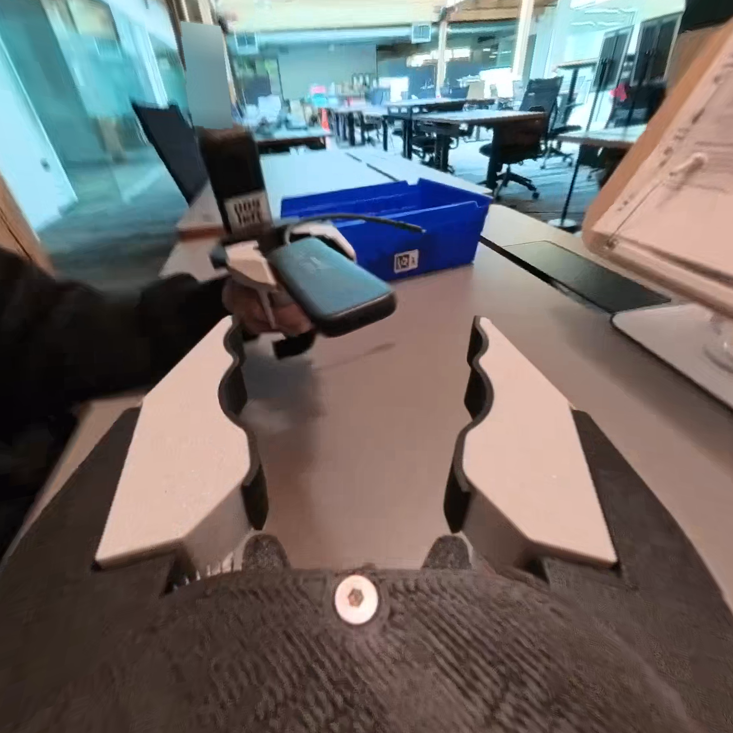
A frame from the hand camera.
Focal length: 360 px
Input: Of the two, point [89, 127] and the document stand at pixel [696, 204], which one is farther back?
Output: point [89, 127]
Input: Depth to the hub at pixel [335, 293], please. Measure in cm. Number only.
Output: 16.7
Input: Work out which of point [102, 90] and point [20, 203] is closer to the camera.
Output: point [20, 203]
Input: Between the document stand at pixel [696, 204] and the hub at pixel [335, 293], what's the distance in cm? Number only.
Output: 34.7
